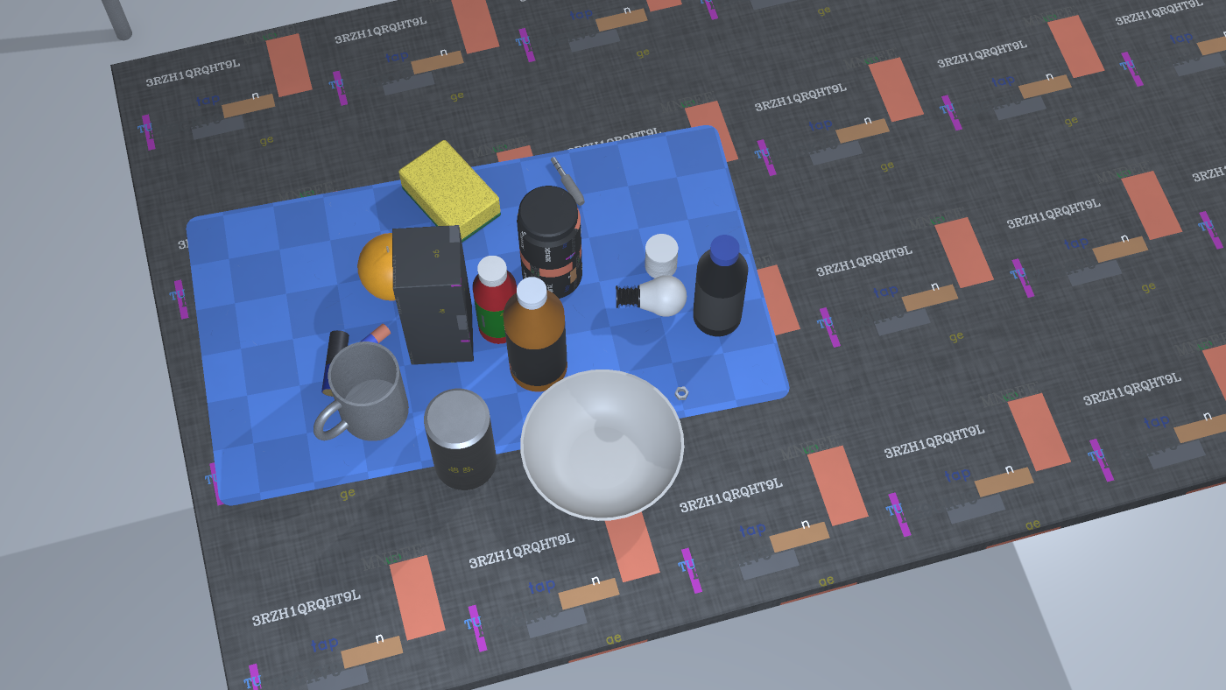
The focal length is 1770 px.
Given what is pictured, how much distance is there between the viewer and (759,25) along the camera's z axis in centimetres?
211.8

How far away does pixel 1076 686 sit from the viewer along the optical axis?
8.642ft

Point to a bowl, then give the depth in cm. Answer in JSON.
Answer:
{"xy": [602, 445], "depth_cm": 187.7}

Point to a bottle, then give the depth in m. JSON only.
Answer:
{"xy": [492, 297], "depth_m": 1.843}

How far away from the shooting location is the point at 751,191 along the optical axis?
201.8cm

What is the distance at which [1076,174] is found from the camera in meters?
2.027

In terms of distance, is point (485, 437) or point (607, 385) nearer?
point (485, 437)

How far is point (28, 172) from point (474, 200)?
1.359 m

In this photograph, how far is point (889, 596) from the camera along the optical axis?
2.695m

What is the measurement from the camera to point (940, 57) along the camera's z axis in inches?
82.60

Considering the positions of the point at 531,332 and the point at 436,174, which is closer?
the point at 531,332

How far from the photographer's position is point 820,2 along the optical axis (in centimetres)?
213.3

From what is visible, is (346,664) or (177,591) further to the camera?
(177,591)

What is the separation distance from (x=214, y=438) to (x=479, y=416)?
31.7 centimetres

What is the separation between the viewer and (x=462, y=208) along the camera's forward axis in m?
1.964

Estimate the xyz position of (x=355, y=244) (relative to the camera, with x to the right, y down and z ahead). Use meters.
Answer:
(-0.289, -0.113, 1.988)

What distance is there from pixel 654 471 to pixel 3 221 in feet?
5.229

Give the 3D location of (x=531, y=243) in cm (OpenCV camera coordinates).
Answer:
(-8.6, -10.6, 184.8)

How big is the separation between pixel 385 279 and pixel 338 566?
0.312 metres
